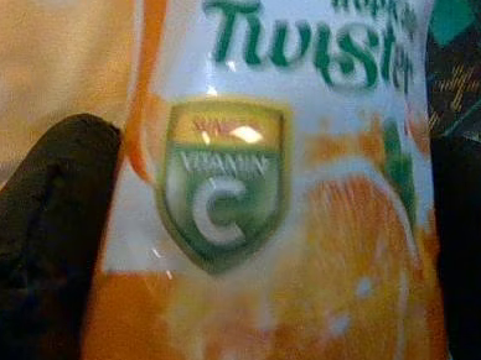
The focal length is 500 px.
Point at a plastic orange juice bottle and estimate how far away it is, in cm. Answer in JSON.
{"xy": [288, 162], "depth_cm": 6.3}
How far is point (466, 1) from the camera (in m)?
0.129
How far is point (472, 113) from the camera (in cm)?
12.8
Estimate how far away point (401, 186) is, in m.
0.066
